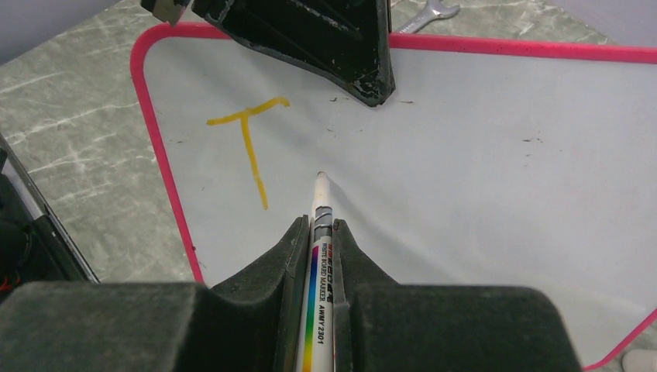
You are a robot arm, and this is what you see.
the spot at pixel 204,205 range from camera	20.9 cm
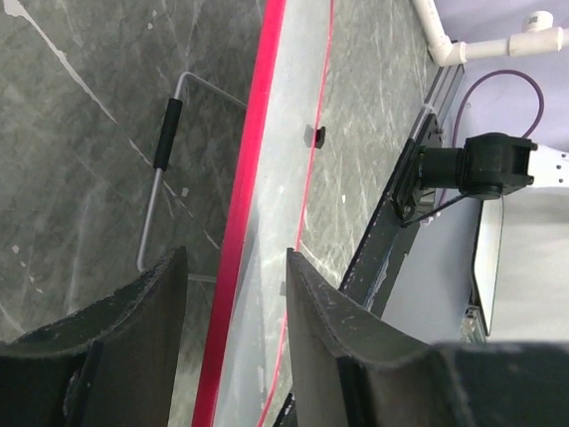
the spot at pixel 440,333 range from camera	85.5 cm
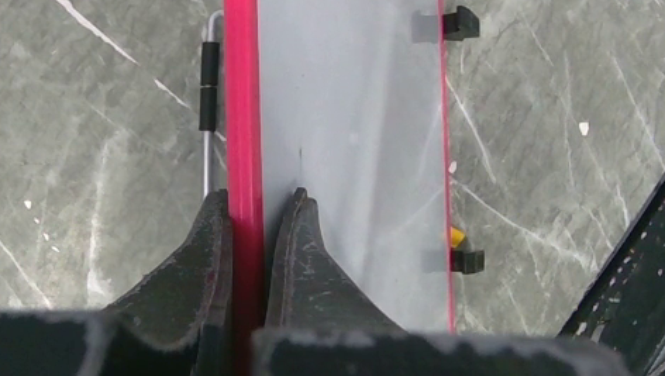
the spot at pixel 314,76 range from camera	16.2 cm
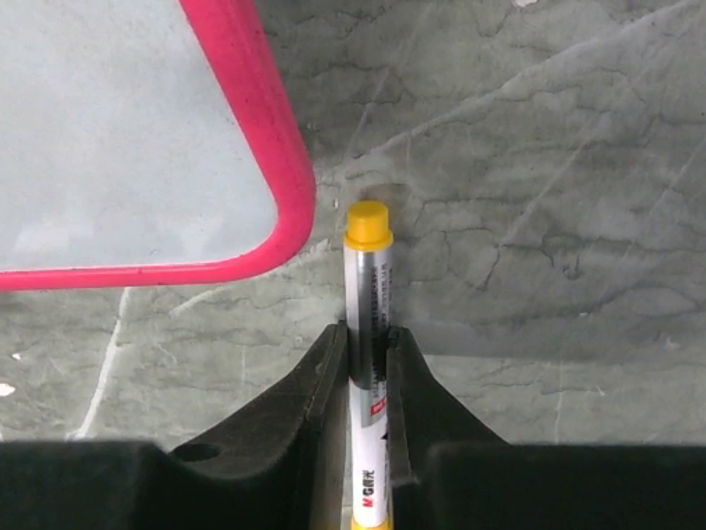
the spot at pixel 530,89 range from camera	11.7 cm
